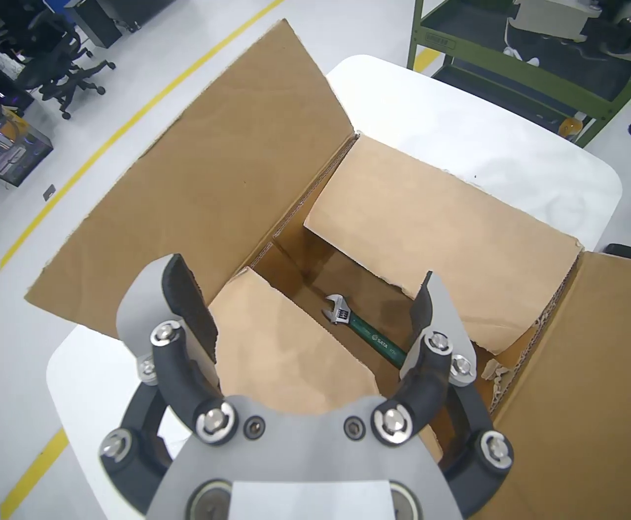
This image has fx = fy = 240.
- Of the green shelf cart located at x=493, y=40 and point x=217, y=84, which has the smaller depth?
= point x=217, y=84
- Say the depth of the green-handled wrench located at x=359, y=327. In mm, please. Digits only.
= 335
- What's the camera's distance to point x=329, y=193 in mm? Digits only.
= 259
